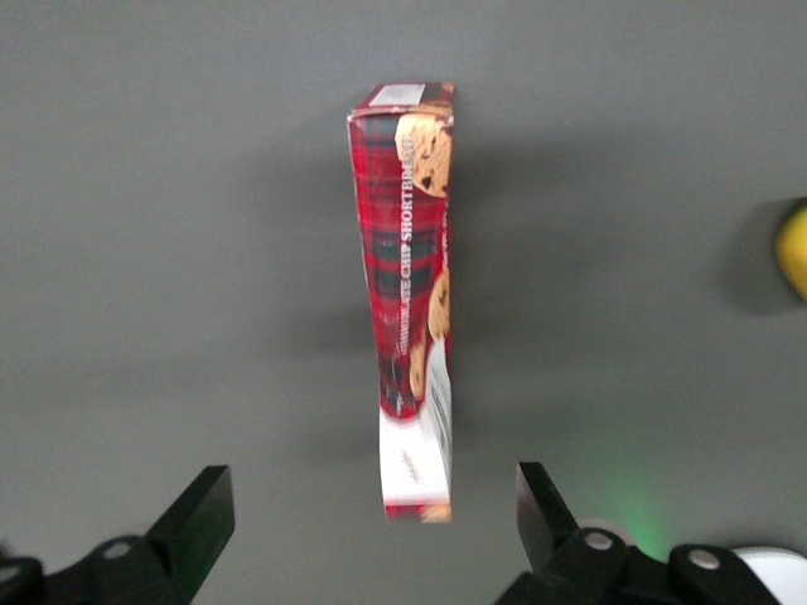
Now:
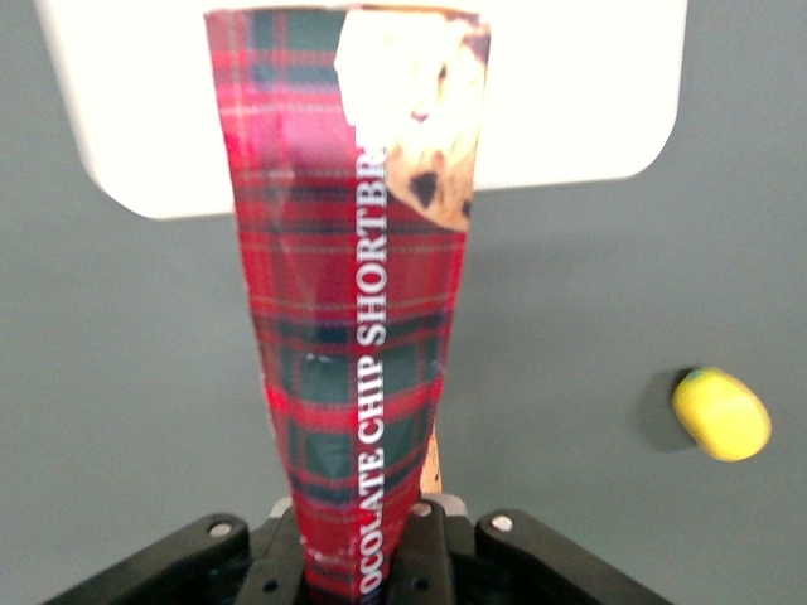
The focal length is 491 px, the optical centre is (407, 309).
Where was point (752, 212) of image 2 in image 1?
out of view
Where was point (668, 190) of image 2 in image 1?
out of view
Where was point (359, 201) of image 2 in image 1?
moved
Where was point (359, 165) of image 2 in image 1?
moved
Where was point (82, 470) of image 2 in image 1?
[81, 325]
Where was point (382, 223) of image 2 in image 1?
moved
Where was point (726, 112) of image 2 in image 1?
out of view
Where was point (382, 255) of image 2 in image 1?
moved
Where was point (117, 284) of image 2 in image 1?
[79, 110]
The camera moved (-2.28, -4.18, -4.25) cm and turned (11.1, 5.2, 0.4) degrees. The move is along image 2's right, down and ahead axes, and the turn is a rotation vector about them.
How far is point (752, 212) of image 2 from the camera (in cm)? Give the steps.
In image 1: out of view, so can't triangulate
Depth: about 33.4 cm
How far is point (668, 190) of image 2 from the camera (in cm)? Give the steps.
In image 1: out of view, so can't triangulate
Depth: about 32.5 cm
